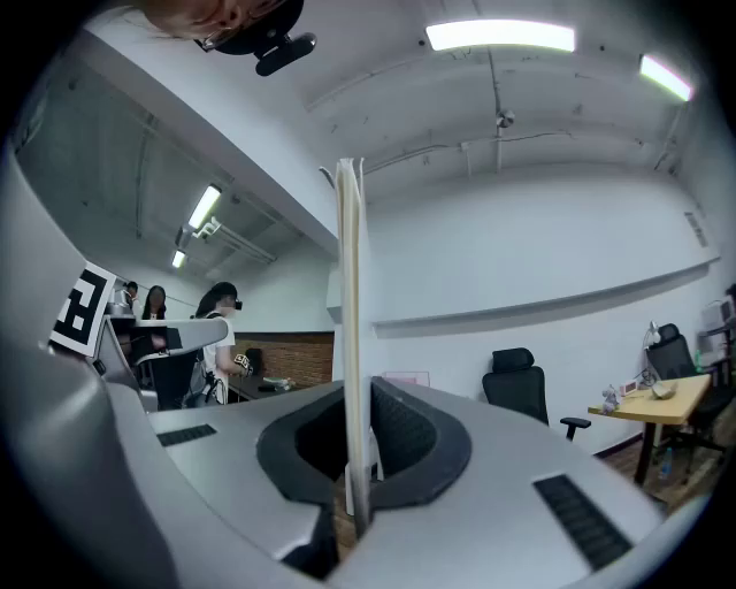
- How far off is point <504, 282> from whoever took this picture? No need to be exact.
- about 122 cm
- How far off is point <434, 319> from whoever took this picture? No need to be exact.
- about 154 cm
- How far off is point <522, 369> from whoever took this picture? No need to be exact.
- about 98 cm
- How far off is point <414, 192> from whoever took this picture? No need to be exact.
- about 202 cm
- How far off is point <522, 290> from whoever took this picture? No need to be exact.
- about 113 cm
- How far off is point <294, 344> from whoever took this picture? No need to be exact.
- about 228 cm
